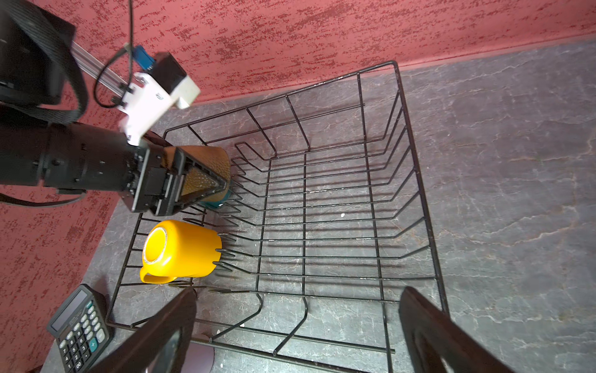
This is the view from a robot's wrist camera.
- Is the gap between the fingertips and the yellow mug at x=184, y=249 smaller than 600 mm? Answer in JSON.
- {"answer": true}
